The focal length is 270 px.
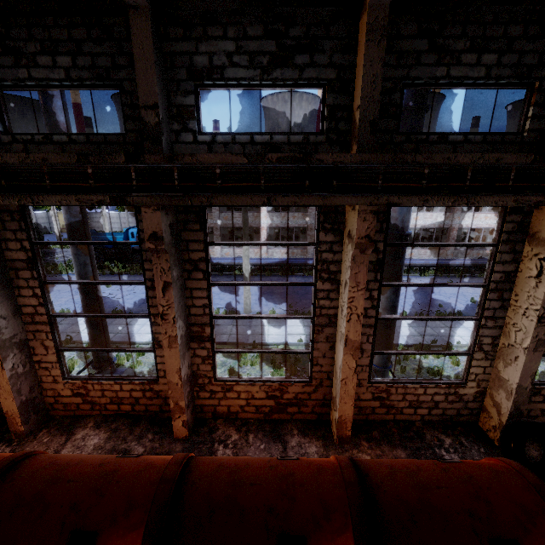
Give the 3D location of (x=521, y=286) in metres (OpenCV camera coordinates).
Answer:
(6.28, 0.35, 6.87)

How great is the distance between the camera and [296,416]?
8336 millimetres

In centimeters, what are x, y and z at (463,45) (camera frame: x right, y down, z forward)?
(397, -471, 565)

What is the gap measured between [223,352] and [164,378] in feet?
6.50

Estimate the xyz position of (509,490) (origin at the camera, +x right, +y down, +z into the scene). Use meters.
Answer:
(3.79, 3.47, 4.35)

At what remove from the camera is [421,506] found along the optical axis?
4.16m

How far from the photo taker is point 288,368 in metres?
11.3

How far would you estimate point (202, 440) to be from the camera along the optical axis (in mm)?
7582

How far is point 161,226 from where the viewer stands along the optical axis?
5.78 metres

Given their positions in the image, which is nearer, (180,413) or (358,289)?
(358,289)

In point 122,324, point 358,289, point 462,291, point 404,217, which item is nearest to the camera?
point 358,289

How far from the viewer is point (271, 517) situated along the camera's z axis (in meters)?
4.05

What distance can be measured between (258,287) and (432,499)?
17.9 metres

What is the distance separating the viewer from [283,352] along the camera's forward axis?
7758mm

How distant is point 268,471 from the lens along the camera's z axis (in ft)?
15.3

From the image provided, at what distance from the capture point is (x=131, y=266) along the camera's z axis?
26.0 m

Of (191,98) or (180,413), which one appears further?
(180,413)

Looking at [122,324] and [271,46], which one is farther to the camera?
[122,324]

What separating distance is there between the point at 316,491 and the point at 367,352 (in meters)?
4.08

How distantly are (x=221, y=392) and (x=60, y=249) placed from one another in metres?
39.2

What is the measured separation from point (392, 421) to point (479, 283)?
4734 mm

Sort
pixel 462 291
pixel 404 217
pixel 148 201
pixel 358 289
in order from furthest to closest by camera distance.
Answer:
pixel 462 291 → pixel 404 217 → pixel 358 289 → pixel 148 201

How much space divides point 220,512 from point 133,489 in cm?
148
